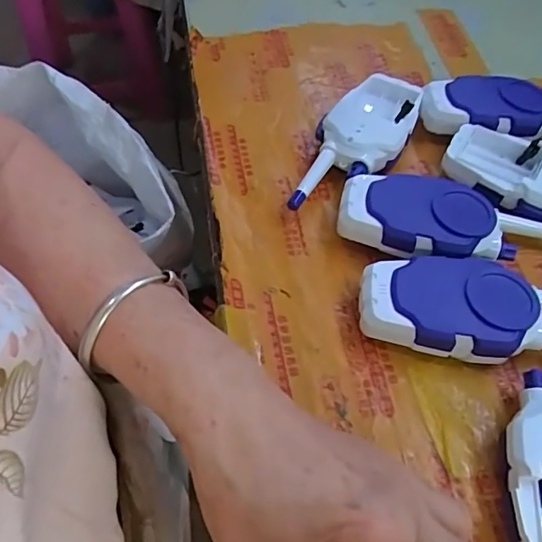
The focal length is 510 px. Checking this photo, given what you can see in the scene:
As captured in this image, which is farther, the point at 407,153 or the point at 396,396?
the point at 407,153

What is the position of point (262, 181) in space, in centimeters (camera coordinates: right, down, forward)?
(-0.7, -7.2, 40.6)

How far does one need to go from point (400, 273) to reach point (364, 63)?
0.932ft

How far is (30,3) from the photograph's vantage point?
1166 mm

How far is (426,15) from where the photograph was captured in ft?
1.83

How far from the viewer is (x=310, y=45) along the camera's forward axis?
504 mm

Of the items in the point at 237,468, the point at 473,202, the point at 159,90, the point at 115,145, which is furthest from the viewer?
the point at 159,90

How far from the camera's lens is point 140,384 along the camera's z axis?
21.8 cm

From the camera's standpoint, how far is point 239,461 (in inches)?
7.55

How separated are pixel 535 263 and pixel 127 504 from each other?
0.31 meters

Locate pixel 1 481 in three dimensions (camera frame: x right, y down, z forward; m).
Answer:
(-0.085, 0.066, 0.159)

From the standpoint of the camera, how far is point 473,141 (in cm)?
40.9

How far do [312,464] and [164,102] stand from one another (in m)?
1.26

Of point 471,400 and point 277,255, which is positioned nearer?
point 471,400

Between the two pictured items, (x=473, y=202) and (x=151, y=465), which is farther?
(x=473, y=202)

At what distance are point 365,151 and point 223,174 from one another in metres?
0.11

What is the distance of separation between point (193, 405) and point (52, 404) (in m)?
0.06

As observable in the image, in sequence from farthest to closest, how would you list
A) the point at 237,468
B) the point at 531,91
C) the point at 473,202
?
the point at 531,91, the point at 473,202, the point at 237,468

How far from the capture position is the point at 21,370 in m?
0.18

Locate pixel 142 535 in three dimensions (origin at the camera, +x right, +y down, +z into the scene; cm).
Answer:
(-6.3, 13.1, 25.1)

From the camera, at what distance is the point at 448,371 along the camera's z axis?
31.7cm

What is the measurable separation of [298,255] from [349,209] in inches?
1.92

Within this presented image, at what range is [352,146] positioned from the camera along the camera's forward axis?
0.39 meters
